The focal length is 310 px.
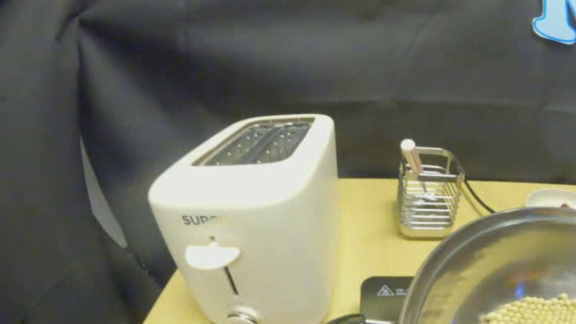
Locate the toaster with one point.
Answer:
(251, 236)

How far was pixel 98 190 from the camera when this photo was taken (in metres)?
0.63

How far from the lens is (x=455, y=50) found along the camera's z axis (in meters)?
0.42

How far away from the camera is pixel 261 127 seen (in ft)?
1.09

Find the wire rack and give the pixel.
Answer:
[428, 194]

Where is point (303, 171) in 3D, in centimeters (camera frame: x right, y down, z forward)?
(1.0, 0.7, 19.3)

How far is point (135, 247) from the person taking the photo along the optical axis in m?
0.71

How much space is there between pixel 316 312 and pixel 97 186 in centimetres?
65.2

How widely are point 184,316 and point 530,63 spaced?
693mm

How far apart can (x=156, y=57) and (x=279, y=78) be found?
246 mm

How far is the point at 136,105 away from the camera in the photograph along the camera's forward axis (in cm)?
54.1

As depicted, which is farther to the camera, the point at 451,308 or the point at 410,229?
the point at 410,229

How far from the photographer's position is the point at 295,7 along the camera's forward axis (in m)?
0.44

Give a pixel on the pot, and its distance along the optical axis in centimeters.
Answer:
(531, 260), 16.7 centimeters

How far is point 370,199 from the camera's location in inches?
18.43

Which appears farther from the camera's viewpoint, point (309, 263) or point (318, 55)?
point (318, 55)

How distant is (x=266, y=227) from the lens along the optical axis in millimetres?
179

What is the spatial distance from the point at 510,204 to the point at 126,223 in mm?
844

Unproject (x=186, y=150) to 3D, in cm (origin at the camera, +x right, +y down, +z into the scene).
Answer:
(-20.4, -3.1, 57.7)

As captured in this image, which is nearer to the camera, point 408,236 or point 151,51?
point 408,236
